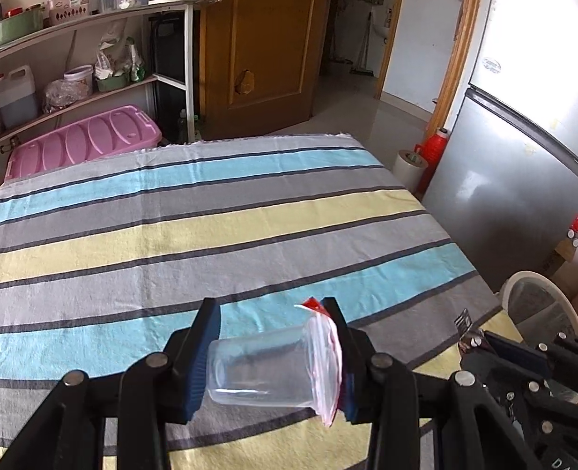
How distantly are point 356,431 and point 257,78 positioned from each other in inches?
54.06

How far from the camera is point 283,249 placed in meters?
0.261

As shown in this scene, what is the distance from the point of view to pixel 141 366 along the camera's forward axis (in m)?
0.070

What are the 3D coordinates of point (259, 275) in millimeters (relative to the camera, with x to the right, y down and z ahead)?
(-25, 34, 238)

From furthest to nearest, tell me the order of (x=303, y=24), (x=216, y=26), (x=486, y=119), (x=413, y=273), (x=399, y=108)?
1. (x=399, y=108)
2. (x=303, y=24)
3. (x=216, y=26)
4. (x=486, y=119)
5. (x=413, y=273)

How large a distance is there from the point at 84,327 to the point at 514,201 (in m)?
0.952

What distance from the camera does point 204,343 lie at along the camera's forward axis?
0.092m

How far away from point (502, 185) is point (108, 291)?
2.970 feet

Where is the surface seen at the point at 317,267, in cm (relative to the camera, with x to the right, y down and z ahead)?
(2.5, 2.8, 25.2)

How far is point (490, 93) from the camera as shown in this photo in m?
0.564

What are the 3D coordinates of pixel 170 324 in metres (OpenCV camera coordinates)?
(-0.086, 0.067, 0.193)

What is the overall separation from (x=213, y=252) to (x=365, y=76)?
356.6 centimetres

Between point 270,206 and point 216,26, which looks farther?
point 216,26

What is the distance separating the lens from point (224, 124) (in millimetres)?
1229

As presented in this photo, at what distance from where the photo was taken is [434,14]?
62.06 inches

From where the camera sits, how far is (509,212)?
0.665m

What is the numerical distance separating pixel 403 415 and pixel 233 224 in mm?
240

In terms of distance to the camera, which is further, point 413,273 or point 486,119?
point 486,119

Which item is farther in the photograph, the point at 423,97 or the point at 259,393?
the point at 423,97

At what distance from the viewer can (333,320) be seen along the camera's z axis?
0.100 meters

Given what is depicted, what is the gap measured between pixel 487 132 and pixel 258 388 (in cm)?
83.6

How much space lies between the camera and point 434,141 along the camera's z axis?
43.07 inches

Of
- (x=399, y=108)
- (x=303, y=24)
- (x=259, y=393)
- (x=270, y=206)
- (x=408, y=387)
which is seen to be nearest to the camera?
(x=408, y=387)
